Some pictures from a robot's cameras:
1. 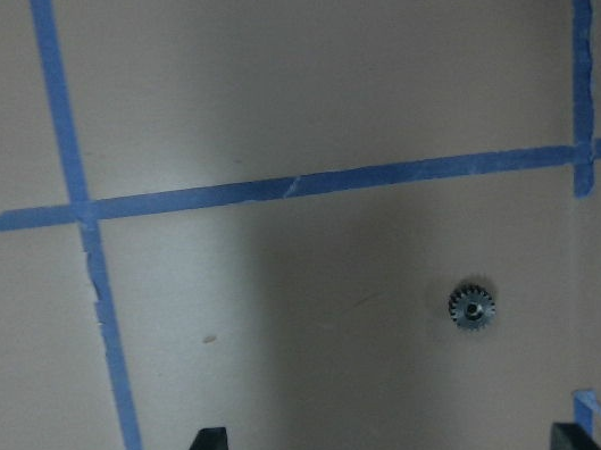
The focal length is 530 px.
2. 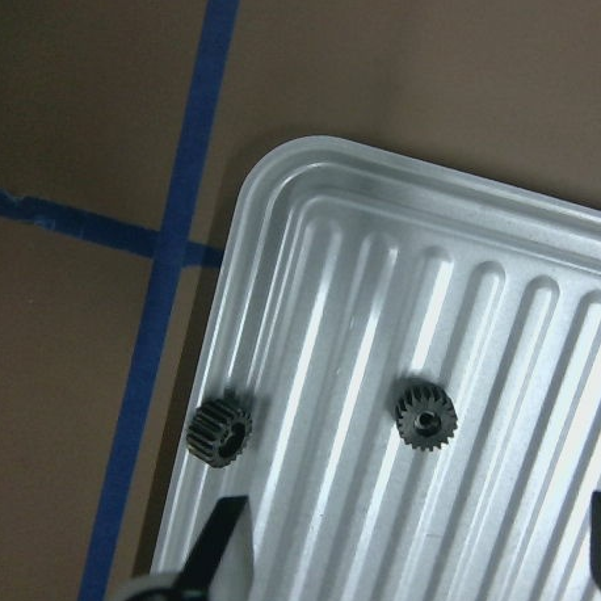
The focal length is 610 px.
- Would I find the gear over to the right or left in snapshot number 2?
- Right.
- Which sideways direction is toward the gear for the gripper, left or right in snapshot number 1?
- Right.
